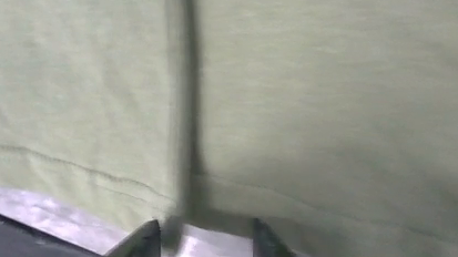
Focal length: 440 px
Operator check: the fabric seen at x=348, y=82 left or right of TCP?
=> right
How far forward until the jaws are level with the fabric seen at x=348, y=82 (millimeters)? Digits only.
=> 16
